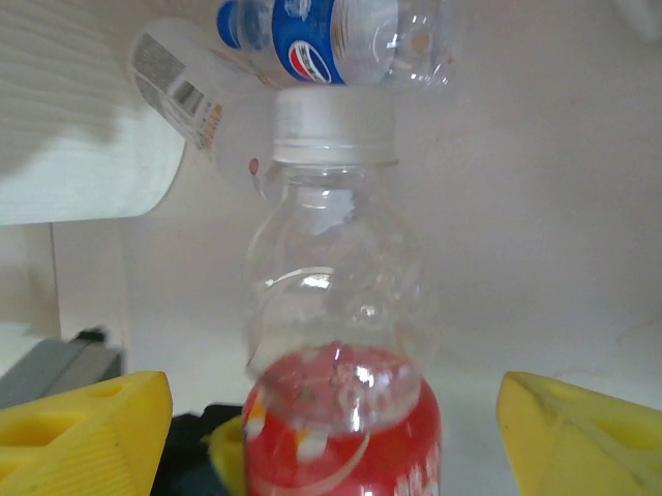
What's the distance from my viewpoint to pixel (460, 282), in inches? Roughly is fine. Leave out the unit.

8

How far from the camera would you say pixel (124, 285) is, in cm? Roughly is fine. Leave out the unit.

46

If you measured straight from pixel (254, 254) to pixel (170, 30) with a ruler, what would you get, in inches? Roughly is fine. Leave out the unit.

7

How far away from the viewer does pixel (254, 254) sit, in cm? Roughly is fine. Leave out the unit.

31

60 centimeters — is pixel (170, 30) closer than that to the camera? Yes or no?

yes

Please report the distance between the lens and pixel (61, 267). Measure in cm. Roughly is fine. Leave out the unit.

58

